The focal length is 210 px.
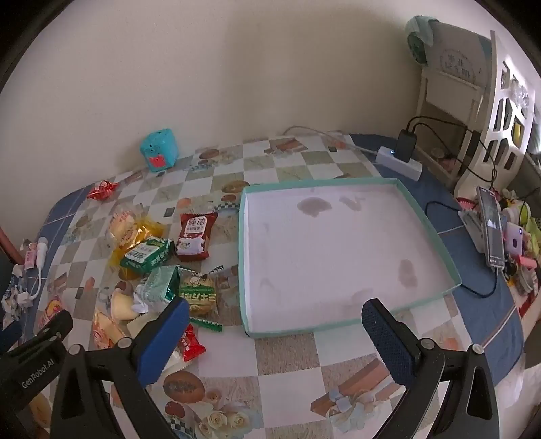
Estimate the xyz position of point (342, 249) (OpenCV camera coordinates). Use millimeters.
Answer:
(95, 16, 279)

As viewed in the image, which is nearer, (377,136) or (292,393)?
(292,393)

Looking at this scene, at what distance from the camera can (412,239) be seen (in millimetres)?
280

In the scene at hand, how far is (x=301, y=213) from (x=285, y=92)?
0.34 metres

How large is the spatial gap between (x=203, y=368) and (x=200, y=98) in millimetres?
547

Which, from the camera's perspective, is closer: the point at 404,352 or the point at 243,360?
the point at 404,352

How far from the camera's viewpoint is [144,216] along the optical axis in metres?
0.35

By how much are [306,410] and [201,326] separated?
0.504 ft

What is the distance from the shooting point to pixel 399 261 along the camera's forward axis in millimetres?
258

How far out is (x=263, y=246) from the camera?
290 mm

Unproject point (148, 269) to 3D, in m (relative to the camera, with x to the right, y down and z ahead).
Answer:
(-0.166, 0.042, 0.238)

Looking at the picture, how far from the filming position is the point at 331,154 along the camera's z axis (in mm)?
449

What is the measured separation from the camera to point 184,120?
0.44 metres

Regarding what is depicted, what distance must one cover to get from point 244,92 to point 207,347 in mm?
527

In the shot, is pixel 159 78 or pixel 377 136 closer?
pixel 159 78

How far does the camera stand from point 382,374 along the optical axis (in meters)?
0.17

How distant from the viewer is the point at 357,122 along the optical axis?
19.98 inches

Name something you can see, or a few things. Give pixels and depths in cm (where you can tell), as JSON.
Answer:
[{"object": "dark red packet", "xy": [194, 237], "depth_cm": 27.7}, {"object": "shallow teal-rimmed tray", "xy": [433, 234], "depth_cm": 25.8}, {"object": "phone", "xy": [492, 232]}, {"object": "power strip", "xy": [401, 165], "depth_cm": 38.9}]
